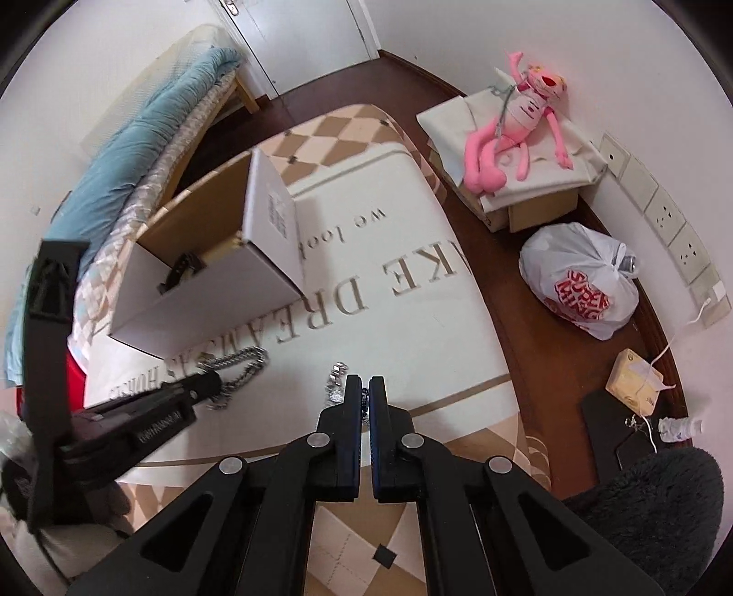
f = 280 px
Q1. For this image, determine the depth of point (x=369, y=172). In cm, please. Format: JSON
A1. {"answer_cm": 24.8}

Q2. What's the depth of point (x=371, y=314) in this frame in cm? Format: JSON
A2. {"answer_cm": 18.7}

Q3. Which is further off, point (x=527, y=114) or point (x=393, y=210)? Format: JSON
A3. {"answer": "point (x=527, y=114)"}

